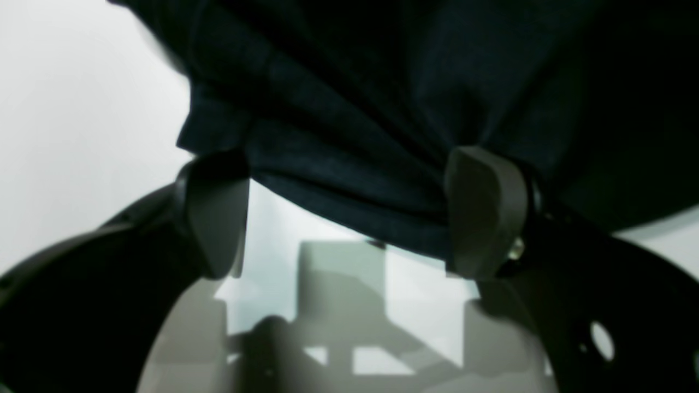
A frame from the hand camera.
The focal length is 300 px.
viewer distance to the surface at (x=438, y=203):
11 cm
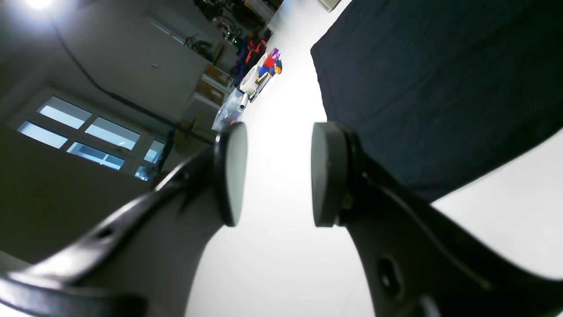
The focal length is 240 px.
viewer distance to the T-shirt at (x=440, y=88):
23 cm
